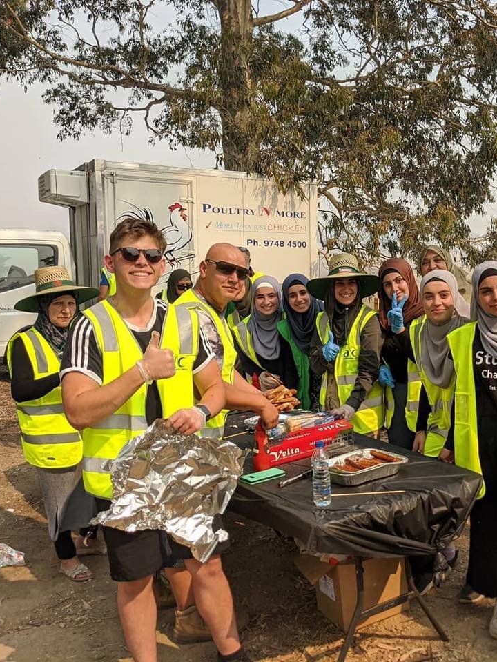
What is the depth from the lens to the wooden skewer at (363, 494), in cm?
232.0
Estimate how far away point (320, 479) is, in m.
2.289
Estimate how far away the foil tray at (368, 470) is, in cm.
244.7
